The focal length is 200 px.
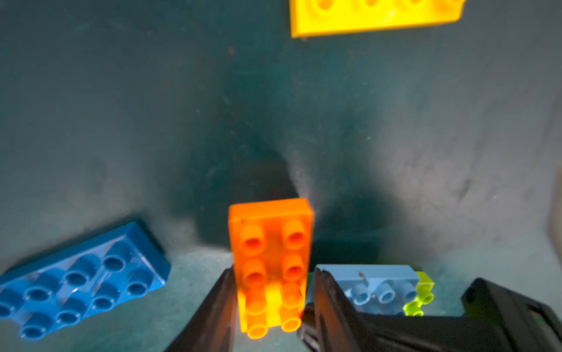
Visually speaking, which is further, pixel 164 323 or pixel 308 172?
pixel 164 323

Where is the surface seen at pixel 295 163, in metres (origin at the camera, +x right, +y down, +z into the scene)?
(0.008, -0.004, 0.093)

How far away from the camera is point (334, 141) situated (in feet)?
0.305

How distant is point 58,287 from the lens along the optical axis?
8.4cm

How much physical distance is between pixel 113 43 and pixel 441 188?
0.168 m

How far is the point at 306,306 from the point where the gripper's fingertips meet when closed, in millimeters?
24

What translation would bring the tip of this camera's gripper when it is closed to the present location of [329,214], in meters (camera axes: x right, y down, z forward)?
(0.027, -0.029, 0.013)

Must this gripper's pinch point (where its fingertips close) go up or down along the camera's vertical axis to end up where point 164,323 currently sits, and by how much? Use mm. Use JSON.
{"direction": "down", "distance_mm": 34}

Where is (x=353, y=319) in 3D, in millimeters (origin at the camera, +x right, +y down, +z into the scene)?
(24, 45, 65)

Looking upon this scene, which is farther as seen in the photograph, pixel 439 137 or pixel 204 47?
pixel 439 137

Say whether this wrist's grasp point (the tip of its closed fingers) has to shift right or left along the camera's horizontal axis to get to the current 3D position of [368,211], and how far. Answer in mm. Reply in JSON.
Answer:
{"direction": "right", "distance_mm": 51}

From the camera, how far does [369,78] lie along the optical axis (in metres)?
0.085

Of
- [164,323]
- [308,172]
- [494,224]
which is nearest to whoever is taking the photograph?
[308,172]

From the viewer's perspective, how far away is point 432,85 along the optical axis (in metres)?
0.092

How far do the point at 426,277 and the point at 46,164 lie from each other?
0.213 meters

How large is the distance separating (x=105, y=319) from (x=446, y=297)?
0.243 meters

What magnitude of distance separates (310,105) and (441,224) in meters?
0.118

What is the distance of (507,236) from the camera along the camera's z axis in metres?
0.148

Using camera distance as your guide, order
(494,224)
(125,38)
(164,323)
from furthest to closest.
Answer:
(494,224) → (164,323) → (125,38)

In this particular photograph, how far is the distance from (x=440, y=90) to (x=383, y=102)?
0.030 meters

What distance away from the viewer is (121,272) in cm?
8.8

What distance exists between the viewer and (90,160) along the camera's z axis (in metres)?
0.078

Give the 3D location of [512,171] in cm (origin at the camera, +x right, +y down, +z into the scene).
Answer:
(14.6, -0.1, 12.3)

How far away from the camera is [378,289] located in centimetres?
11.3

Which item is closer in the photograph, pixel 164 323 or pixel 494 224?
pixel 164 323

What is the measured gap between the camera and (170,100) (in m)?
0.075

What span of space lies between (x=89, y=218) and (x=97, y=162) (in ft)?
0.087
